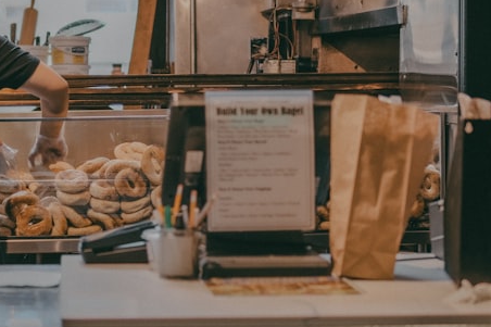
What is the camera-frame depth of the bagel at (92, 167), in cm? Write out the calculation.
Opposite edges: (76, 168), (108, 158)
True size across the view ≈ 12.3 cm
Size in the image = √((108 - 76)² + (168 - 158)²) = 34 px
Focal length ≈ 970 px
Depth = focal length · true size / size in the image = 970 · 12.3 / 34 = 350.9 cm
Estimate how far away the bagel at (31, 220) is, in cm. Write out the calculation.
Opposite edges: (15, 221), (53, 221)
True size across the view ≈ 13.2 cm
Size in the image = 53 - 15 = 38 px
Depth = focal length · true size / size in the image = 970 · 13.2 / 38 = 336.9 cm
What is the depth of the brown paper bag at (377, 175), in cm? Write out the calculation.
Opposite edges: (383, 98), (372, 280)
True size across the view ≈ 36.8 cm
Size in the image = √((383 - 372)² + (280 - 98)²) = 182 px
Depth = focal length · true size / size in the image = 970 · 36.8 / 182 = 196.1 cm
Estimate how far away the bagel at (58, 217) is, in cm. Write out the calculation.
Opposite edges: (56, 202), (60, 236)
True size across the view ≈ 12.0 cm
Size in the image = √((60 - 56)² + (236 - 202)²) = 34 px
Depth = focal length · true size / size in the image = 970 · 12.0 / 34 = 342.4 cm
